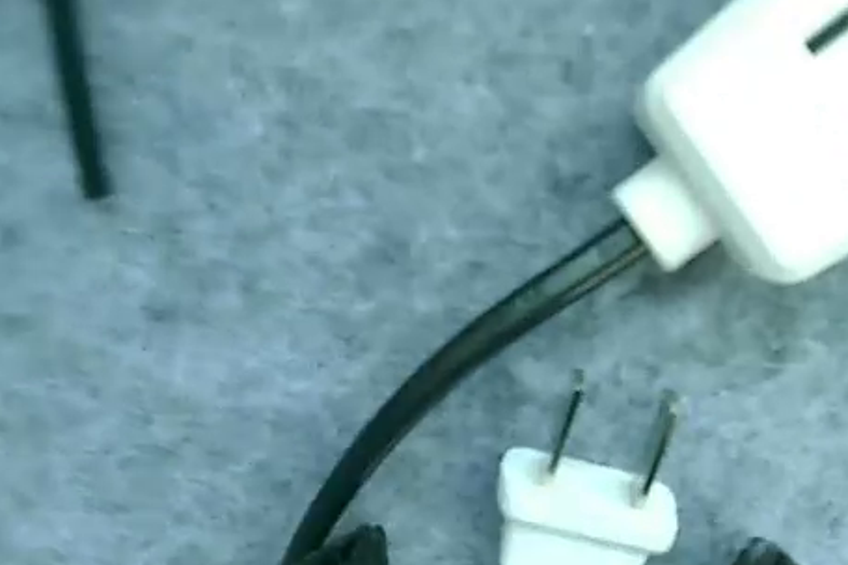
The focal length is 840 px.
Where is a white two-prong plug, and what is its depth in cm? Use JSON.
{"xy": [586, 523], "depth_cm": 12.0}
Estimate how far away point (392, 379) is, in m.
0.12
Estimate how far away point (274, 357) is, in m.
0.12
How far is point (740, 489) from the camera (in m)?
0.12
